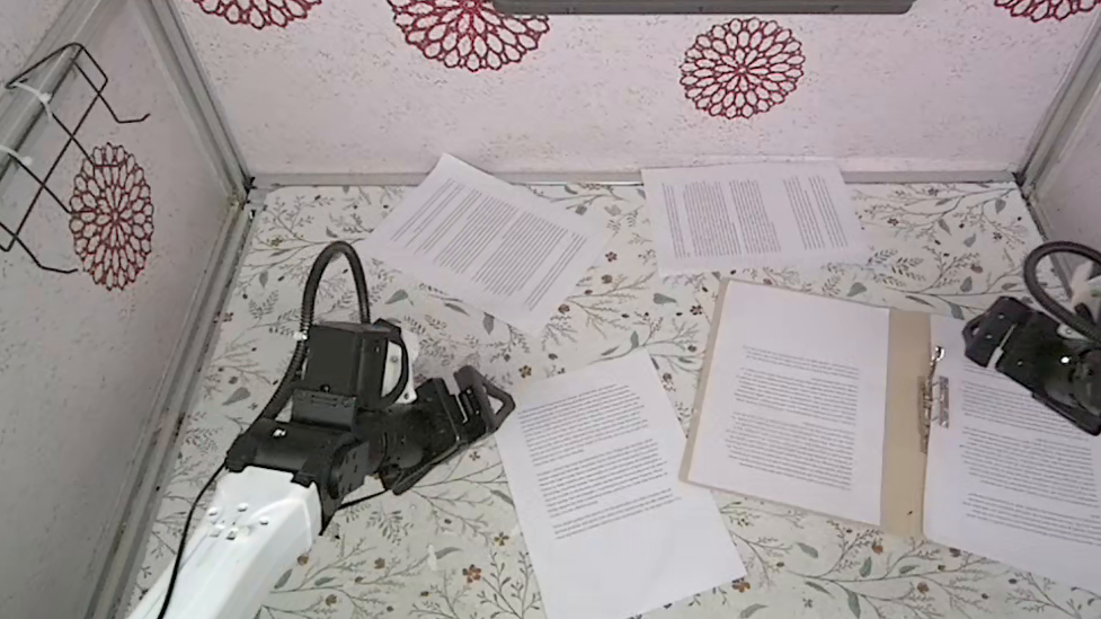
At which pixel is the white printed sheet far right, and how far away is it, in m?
(702, 217), 1.191 m
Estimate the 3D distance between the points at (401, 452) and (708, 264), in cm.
55.9
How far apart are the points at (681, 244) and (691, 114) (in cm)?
19.4
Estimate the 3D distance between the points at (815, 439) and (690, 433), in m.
0.144
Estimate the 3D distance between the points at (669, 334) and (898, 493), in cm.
32.2
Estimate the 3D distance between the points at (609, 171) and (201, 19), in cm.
58.7
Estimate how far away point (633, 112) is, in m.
1.206
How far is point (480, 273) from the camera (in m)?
1.125
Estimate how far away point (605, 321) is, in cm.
108.0
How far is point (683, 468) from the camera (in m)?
0.946
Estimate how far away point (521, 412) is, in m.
0.995
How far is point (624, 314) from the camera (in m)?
1.084
